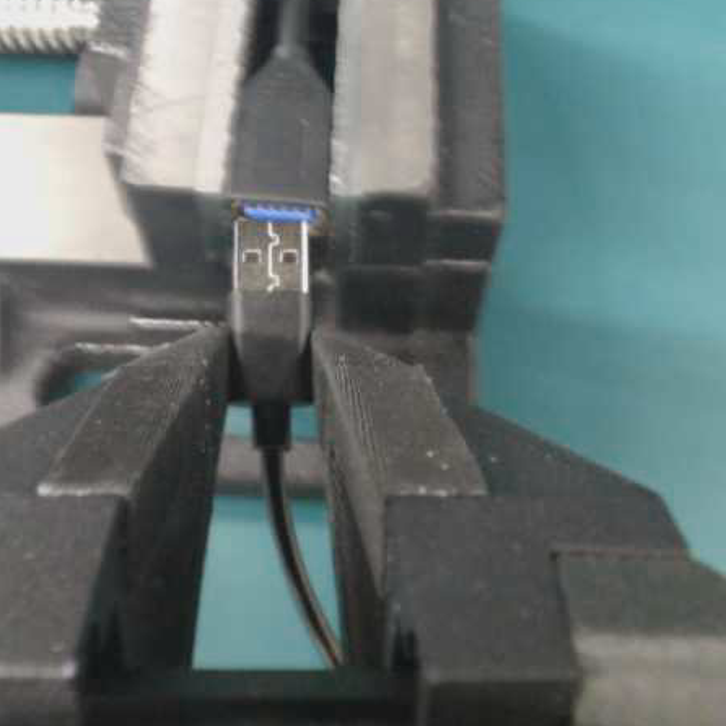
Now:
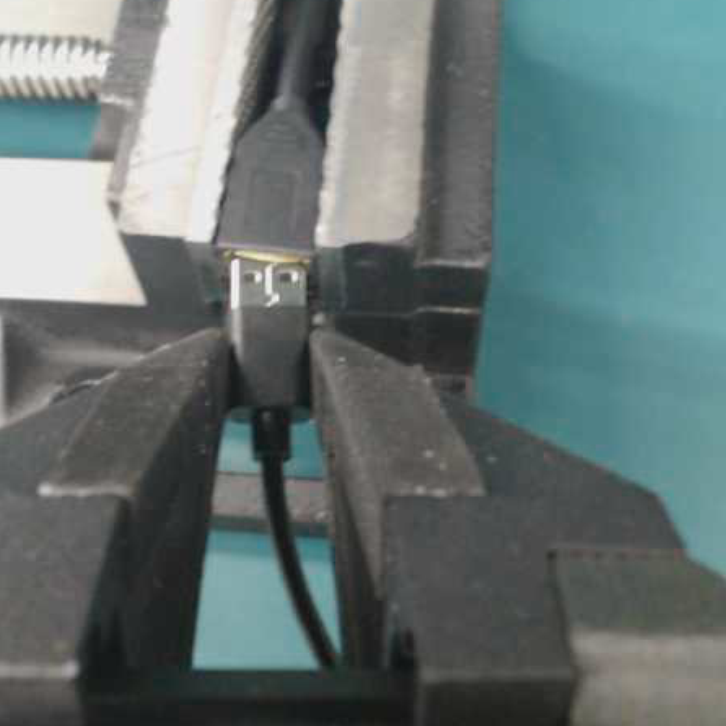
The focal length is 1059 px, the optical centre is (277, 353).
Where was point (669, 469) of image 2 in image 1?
[671, 420]
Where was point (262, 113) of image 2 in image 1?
[264, 61]
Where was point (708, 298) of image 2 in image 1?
[700, 251]
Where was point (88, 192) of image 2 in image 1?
[82, 146]
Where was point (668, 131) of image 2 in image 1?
[651, 86]
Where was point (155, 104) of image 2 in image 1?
[154, 52]
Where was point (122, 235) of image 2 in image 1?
[126, 187]
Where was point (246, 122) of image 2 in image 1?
[247, 71]
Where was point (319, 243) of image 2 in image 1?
[333, 192]
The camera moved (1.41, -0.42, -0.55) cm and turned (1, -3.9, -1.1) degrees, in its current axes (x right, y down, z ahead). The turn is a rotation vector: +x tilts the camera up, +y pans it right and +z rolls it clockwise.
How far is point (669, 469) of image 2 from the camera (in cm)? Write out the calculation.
Match in image 1: (671, 420)
Lens distortion: small
Corrected for the turn = (671, 420) rotated by (-1, 3.9, 1.1) degrees = (754, 449)
Parallax in x = 754 - 669 = 85 px
Pixels from centre = 754 - 277 = 477 px
Depth = (focal length · move right - pixels from centre · move ahead) / parallax = (1059 · 1.41 - 477 · (-0.55)) / 85 = (1493.19 - (-262.35)) / 85 = 1755.54 / 85 = 20.7 cm
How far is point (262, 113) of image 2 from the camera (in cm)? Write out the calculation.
Match in image 1: (264, 61)
Lens distortion: small
Corrected for the turn = (264, 61) rotated by (-1, 3.9, 1.1) degrees = (341, 81)
Parallax in x = 341 - 262 = 79 px
Pixels from centre = 341 - 277 = 64 px
Depth = (focal length · move right - pixels from centre · move ahead) / parallax = (1059 · 1.41 - 64 · (-0.55)) / 79 = (1493.19 - (-35.2)) / 79 = 1528.39 / 79 = 19.3 cm
